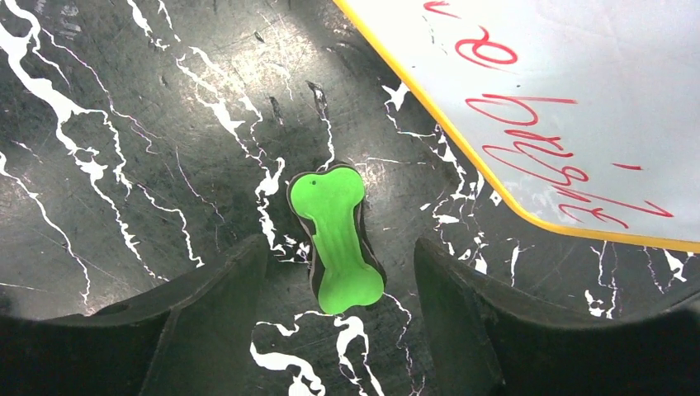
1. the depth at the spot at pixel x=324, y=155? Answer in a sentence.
The depth of the spot at pixel x=324, y=155 is 7.3 inches.
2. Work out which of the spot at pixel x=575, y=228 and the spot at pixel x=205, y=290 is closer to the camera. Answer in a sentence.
For the spot at pixel x=575, y=228 versus the spot at pixel x=205, y=290, closer to the camera is the spot at pixel x=205, y=290.
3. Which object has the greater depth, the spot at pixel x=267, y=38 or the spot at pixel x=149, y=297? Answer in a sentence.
Of the spot at pixel x=267, y=38 and the spot at pixel x=149, y=297, the one farther from the camera is the spot at pixel x=267, y=38.
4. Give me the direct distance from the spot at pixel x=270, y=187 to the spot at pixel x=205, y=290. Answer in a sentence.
The spot at pixel x=270, y=187 and the spot at pixel x=205, y=290 are 3.9 inches apart.
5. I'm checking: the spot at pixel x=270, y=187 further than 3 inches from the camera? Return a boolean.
true
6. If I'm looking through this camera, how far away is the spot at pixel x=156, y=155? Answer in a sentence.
By my estimate, the spot at pixel x=156, y=155 is 6.6 inches from the camera.
